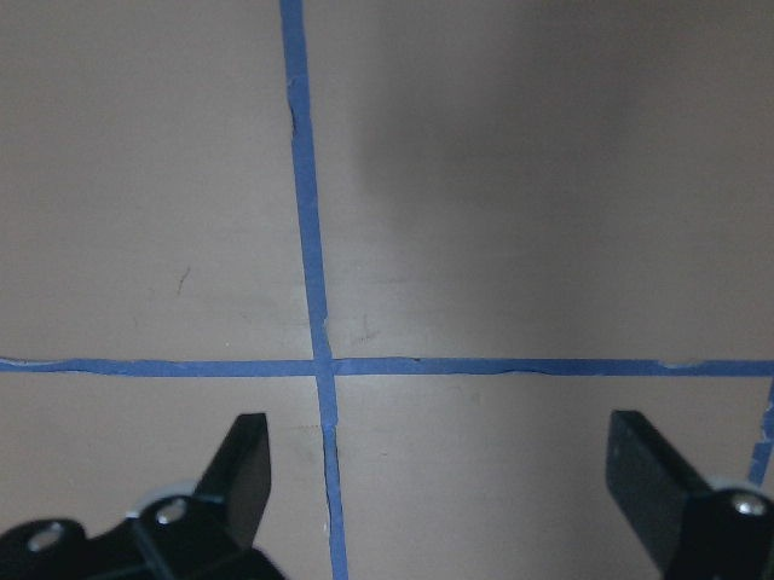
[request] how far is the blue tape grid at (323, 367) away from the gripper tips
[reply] Around 0.157 metres.
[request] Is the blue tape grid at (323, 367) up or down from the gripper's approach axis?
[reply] Down.
